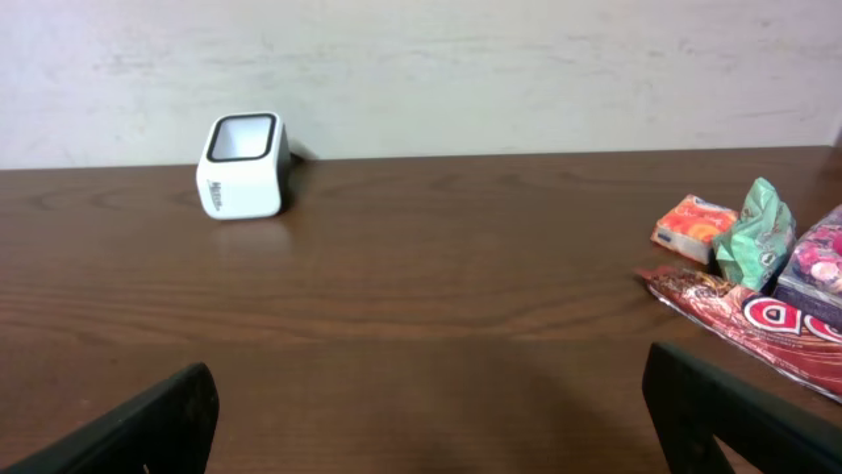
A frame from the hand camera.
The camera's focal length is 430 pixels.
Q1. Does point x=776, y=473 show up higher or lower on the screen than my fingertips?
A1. lower

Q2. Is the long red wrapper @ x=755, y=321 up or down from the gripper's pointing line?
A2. down

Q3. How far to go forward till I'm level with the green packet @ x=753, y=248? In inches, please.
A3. roughly 8.9 in

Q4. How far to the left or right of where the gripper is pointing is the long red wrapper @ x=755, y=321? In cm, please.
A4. right by 23.8 cm

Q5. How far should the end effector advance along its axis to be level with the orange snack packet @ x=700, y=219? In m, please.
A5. roughly 0.292 m

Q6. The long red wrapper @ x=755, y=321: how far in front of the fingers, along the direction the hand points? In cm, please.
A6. roughly 17.6 cm

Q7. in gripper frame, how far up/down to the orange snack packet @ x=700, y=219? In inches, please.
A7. down by 3.1 in

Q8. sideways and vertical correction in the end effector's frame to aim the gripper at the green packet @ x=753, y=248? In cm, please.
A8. right by 26.1 cm, down by 7.5 cm

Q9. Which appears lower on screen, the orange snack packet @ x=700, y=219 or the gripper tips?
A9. the gripper tips

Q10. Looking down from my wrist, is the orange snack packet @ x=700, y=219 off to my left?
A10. no

